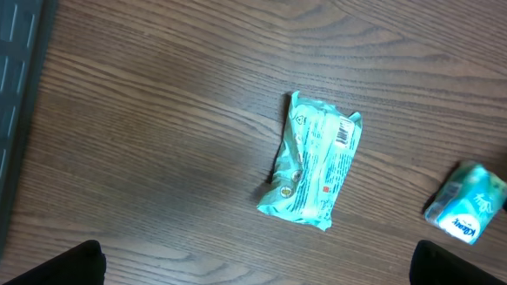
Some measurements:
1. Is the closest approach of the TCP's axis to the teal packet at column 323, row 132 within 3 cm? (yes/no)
no
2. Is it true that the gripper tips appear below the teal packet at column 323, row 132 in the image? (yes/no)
Yes.
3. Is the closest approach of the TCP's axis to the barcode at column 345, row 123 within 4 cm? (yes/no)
no
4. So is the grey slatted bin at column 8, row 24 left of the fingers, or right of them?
Left, as far as I can tell.
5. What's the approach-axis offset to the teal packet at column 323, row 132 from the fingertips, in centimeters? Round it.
The teal packet at column 323, row 132: 18 cm.
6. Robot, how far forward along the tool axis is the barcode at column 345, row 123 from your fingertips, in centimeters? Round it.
I'd say 19 cm.
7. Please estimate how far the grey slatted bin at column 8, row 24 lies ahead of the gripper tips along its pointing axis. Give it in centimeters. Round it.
That'd be 14 cm.
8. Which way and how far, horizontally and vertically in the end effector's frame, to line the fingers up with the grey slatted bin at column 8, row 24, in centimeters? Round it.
You'd move 16 cm to the left and 7 cm up.
